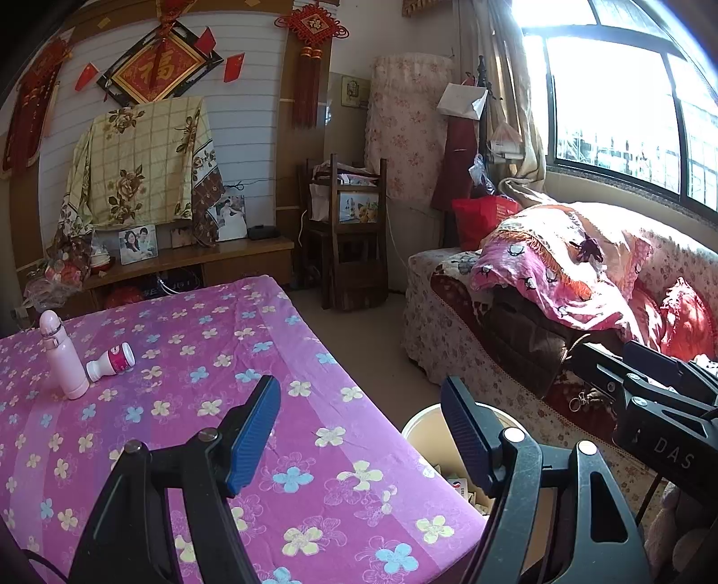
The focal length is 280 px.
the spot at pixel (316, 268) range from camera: 183.1 centimetres
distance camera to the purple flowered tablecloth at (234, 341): 52.5 centimetres
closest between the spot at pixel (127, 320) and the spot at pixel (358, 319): the spot at pixel (127, 320)
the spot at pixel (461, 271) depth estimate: 83.0 centimetres
